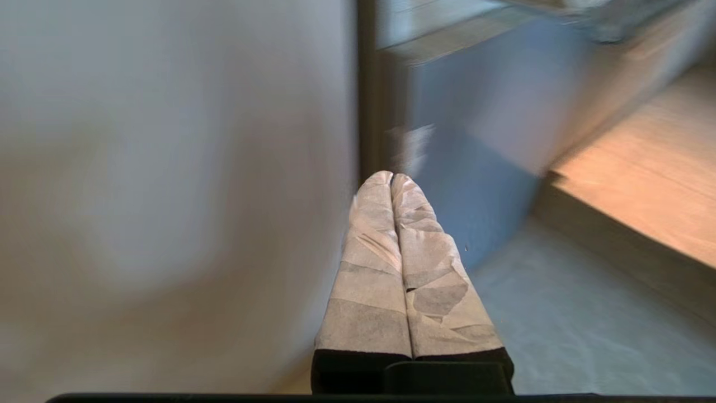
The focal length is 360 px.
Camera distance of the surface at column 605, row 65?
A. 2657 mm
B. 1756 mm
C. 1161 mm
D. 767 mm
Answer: C
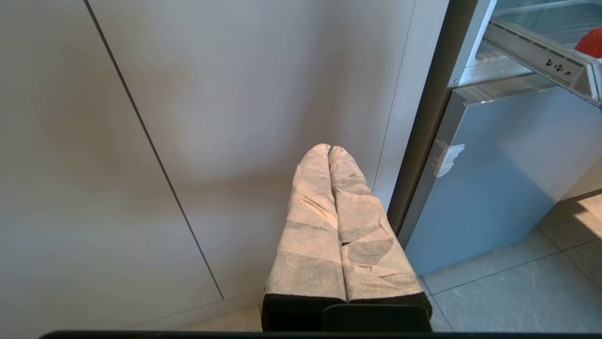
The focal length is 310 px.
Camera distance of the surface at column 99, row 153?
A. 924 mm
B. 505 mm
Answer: B
